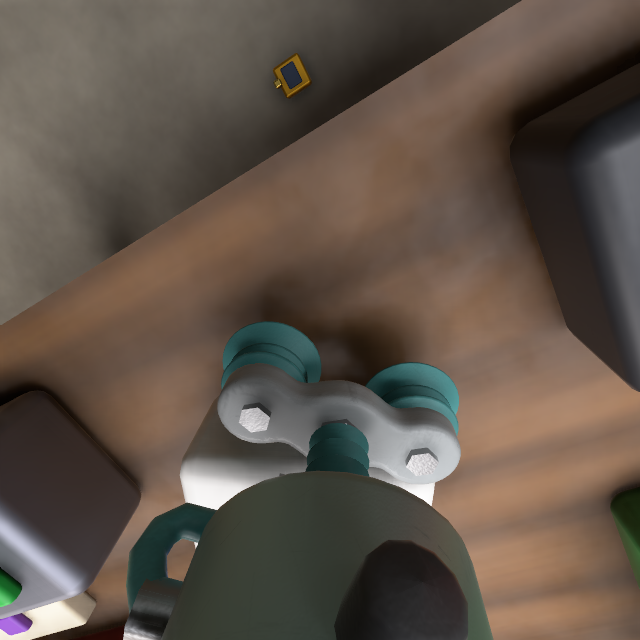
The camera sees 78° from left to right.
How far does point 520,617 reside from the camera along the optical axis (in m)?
0.230

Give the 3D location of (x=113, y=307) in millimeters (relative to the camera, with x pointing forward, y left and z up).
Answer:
(165, 87, 5)

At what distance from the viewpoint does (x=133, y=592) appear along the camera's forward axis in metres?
0.062

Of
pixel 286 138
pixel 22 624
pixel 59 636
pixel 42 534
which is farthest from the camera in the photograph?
pixel 286 138

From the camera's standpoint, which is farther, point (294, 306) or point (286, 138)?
point (286, 138)

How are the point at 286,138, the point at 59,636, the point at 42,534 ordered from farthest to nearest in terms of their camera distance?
1. the point at 286,138
2. the point at 59,636
3. the point at 42,534

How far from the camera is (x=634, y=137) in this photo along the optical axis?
0.081 metres

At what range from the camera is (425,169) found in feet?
0.433

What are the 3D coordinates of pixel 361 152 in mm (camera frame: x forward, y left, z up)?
(132, -14, 56)

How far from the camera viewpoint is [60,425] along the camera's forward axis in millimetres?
181

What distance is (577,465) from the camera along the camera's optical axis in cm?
17.9

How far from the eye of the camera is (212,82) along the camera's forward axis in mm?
814

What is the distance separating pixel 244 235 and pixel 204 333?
47mm

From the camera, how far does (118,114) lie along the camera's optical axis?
0.855 m

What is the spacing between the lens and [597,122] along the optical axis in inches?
3.29

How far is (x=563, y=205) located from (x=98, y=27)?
3.356 ft

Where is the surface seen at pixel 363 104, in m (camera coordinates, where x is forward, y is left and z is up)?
(0.126, -0.014, 0.069)

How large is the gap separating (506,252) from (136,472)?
0.204m

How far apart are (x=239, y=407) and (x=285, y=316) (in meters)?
0.059

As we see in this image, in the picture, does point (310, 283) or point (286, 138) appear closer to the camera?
point (310, 283)

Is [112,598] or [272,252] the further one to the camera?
[112,598]

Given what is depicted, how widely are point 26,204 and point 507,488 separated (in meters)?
1.172

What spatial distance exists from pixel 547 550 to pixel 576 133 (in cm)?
20.9
